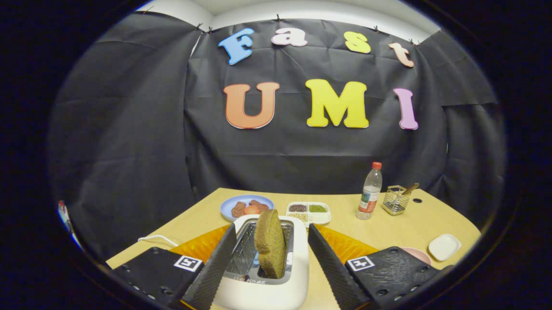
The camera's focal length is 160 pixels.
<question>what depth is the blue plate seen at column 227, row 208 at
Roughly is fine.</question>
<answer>The depth is 0.54 m.</answer>
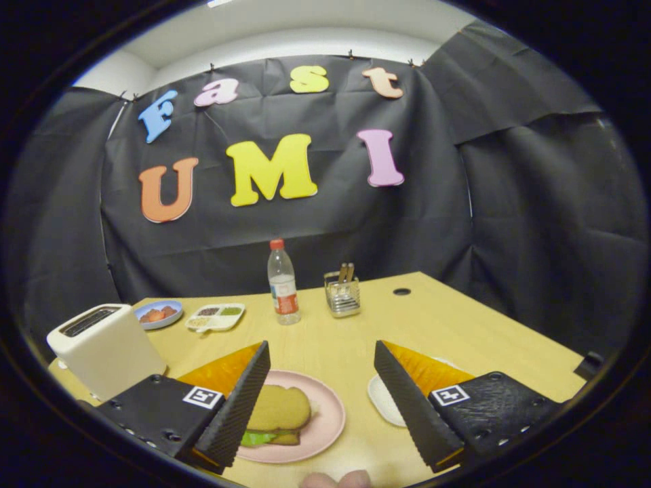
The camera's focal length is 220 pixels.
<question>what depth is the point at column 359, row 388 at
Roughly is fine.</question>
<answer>The depth is 0.24 m.</answer>
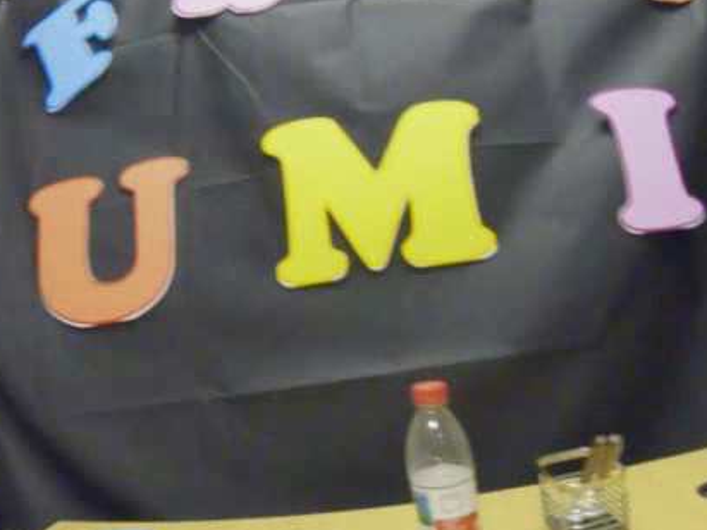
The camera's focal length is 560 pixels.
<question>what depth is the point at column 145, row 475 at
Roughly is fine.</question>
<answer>The depth is 0.86 m.</answer>
